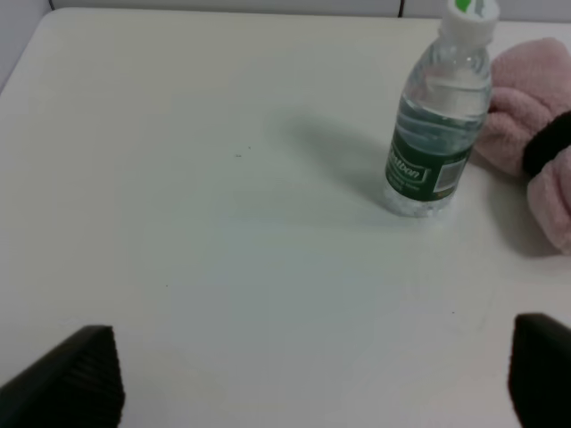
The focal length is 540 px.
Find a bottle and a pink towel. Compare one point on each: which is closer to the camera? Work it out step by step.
Bottle: pixel (437, 126), depth ~ 39.0 cm
Pink towel: pixel (535, 135), depth ~ 45.0 cm
Compare the depths: 39.0 < 45.0
Closer: bottle
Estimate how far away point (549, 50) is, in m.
0.46
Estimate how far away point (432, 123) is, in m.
0.39
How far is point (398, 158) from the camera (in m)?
0.43
